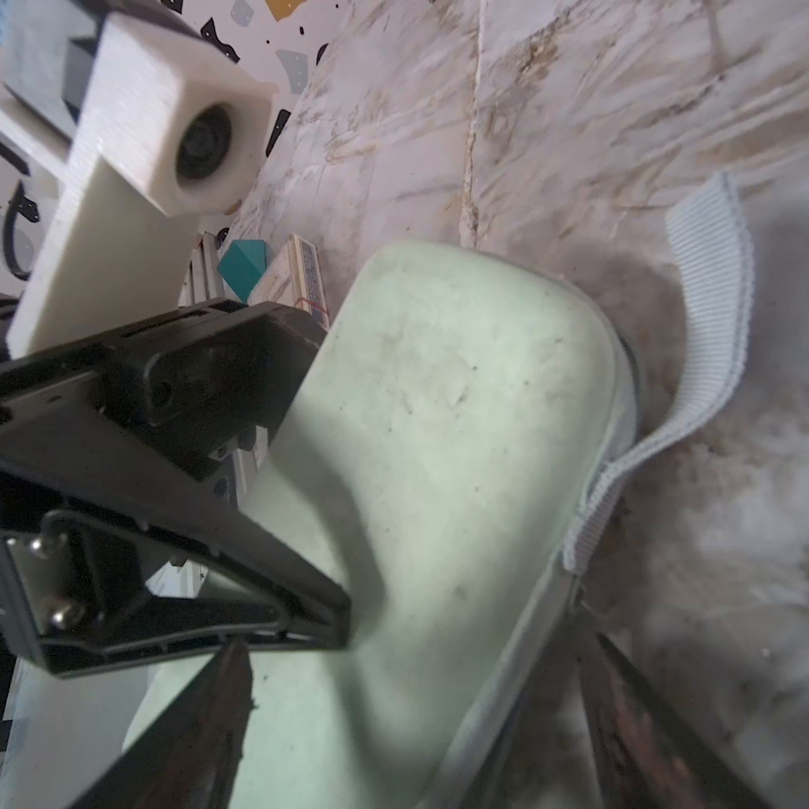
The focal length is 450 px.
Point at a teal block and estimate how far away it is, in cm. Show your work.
Pixel: (243, 265)
Edge pixels: (229, 287), (257, 240)
Apparent size = √((257 − 229)² + (287 − 240)²) = 55 px
Actual size ≈ 4.5 cm
Distance = focal length × actual size / apparent size = 450 × 4.5 / 55 = 36.8 cm
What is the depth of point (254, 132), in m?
0.122
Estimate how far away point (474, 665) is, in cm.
9.0
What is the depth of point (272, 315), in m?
0.165
